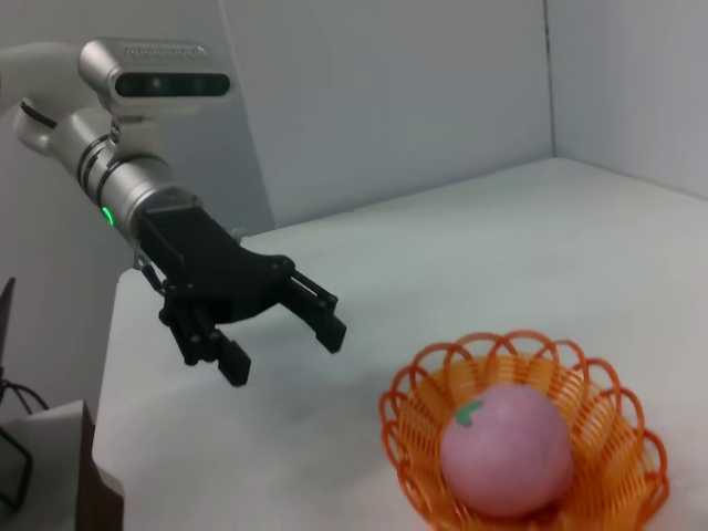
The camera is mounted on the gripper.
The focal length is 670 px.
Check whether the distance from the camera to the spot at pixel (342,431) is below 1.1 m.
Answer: Yes
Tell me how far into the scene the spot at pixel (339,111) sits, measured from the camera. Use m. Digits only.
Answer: 0.840
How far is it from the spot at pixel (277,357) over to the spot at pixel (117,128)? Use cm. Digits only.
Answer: 20.9
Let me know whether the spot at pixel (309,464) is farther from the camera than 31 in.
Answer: No
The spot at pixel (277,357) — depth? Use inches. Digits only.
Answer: 21.1
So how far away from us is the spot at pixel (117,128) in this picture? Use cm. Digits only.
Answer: 47.7
